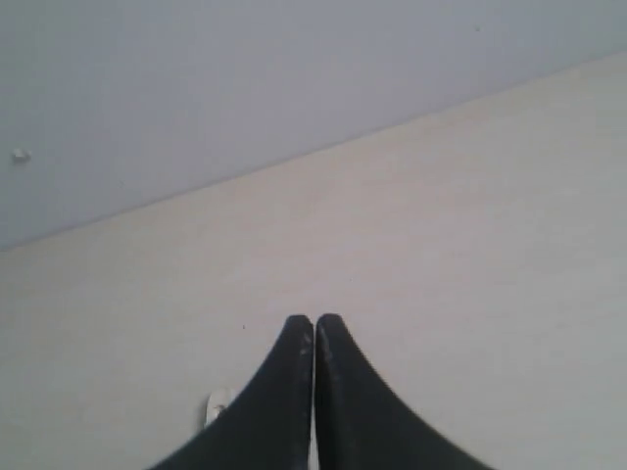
Tell me the distance from the camera to the spot at (217, 350).
Options: 9.1 inches | 25.6 inches | 18.1 inches | 12.9 inches
18.1 inches
Tell me the distance from the camera to the spot at (549, 354).
Options: 4.1 inches | 6.1 inches | 9.2 inches | 13.7 inches
13.7 inches
Tell me the distance from the camera to the spot at (136, 70).
Options: 2.8 inches | 19.9 inches | 5.4 inches | 10.4 inches
19.9 inches
Tell me the distance from the camera to the spot at (516, 364).
Options: 13.8 inches | 23.3 inches
13.8 inches
Tell me the distance from the camera to the spot at (231, 427).
Options: 2.8 inches | 4.6 inches
2.8 inches
